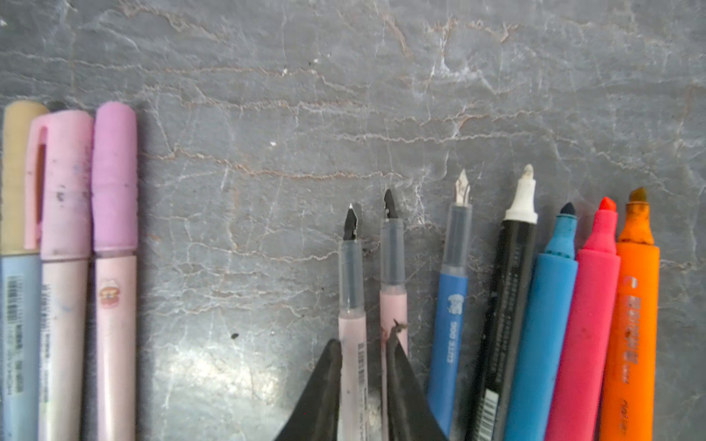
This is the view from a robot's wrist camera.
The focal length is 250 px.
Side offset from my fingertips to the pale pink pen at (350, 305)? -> 0.4 centimeters to the left
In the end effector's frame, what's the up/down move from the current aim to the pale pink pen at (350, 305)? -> 0.7 centimeters up
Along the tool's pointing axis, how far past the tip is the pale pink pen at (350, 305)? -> Approx. 1.7 centimeters
